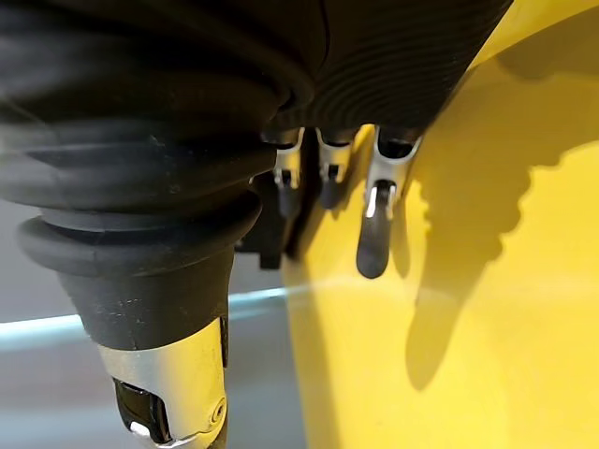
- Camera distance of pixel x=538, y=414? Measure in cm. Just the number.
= 8.6
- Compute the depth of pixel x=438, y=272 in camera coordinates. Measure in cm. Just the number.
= 13.3
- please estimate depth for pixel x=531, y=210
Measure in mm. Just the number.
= 86
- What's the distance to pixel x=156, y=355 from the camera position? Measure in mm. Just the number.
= 68
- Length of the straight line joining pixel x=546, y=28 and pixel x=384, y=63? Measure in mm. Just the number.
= 52
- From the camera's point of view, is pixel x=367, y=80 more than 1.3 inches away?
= yes
